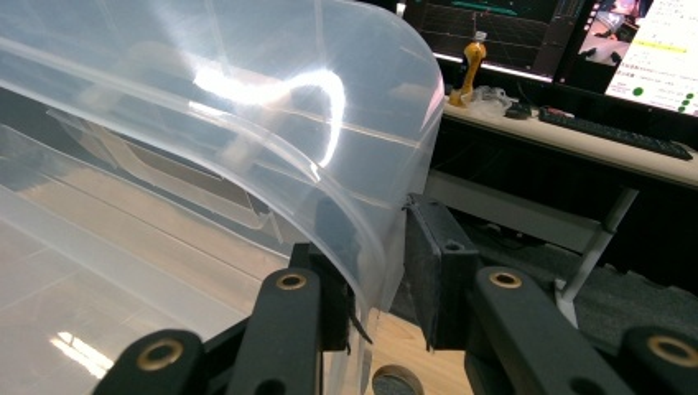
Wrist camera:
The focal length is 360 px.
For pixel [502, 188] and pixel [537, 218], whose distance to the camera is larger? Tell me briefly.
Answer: Out of pixel [502, 188] and pixel [537, 218], the one further from the camera is pixel [502, 188].
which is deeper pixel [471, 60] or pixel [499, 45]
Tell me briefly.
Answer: In this photo, of pixel [471, 60] and pixel [499, 45], the more distant one is pixel [499, 45].
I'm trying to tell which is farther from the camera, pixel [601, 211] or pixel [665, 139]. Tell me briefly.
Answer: Of the two, pixel [601, 211] and pixel [665, 139], the farther is pixel [601, 211].
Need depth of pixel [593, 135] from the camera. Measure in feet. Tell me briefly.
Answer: From where the picture was taken, pixel [593, 135] is about 3.7 feet away.
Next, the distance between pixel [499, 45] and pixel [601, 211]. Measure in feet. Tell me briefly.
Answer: Measured in 3D, the distance from pixel [499, 45] to pixel [601, 211] is 2.6 feet.
